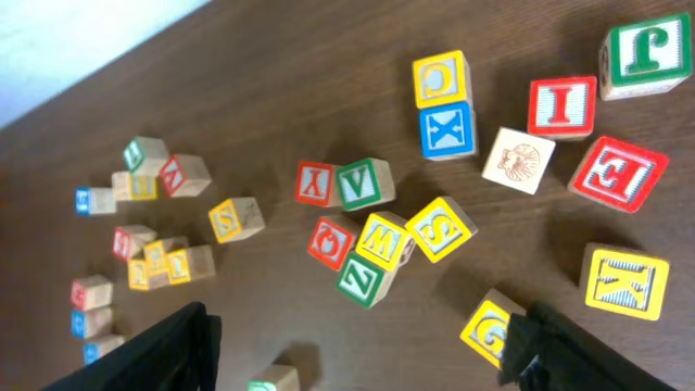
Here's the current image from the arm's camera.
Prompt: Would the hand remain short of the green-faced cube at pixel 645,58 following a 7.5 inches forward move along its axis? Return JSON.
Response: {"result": false}

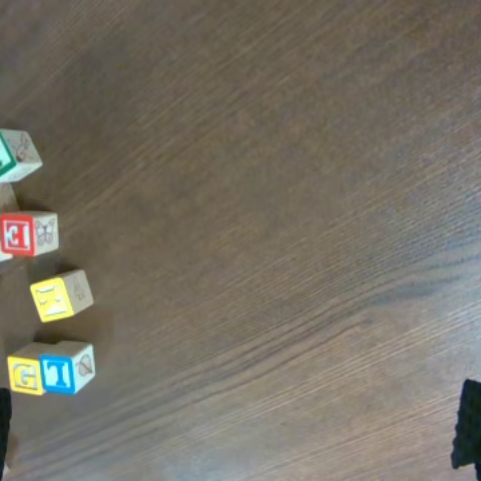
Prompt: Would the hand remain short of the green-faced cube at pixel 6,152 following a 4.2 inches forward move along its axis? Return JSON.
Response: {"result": true}

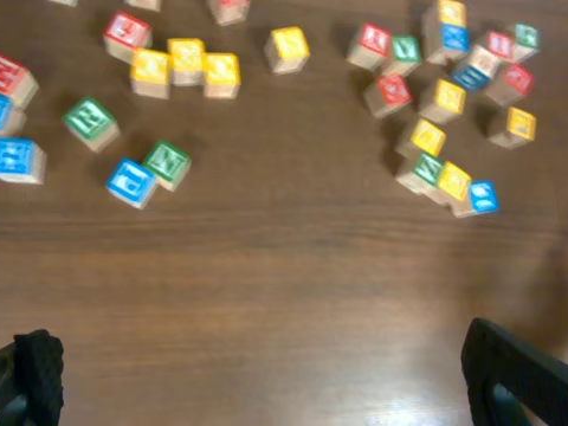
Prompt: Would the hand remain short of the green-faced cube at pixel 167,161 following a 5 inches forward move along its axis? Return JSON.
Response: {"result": true}

